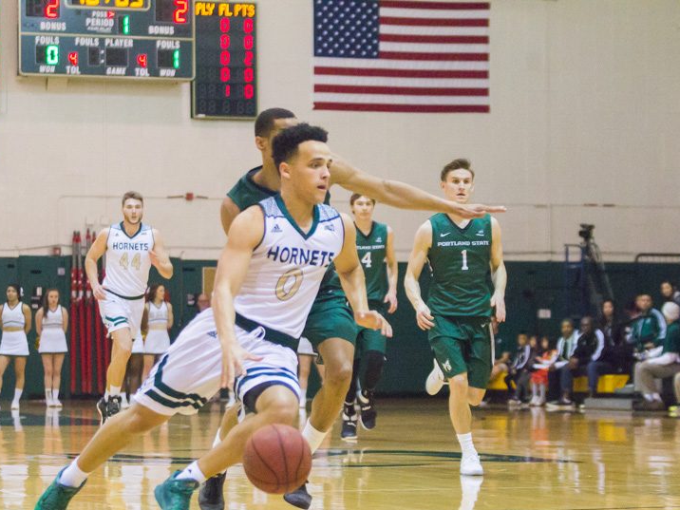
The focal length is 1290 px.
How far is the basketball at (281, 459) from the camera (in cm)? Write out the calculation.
Opposite edges: (277, 423), (277, 494)
Real size ≈ 28.7 cm
Size in pixels = 494 - 423 = 71 px
Distance = focal length · real size / size in pixels = 1290 · 28.7 / 71 = 521.5 cm
